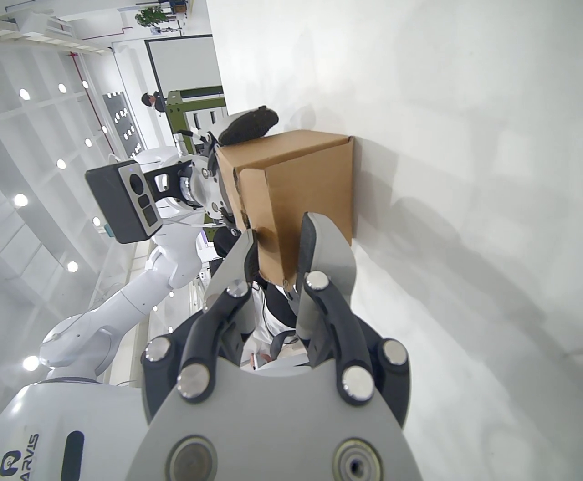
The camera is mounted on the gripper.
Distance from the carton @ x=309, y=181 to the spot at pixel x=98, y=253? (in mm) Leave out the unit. 6809
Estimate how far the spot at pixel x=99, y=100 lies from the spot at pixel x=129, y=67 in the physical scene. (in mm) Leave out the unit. 1286
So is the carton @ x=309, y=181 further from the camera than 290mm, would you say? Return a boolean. False
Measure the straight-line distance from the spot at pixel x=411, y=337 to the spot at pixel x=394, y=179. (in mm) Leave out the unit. 110
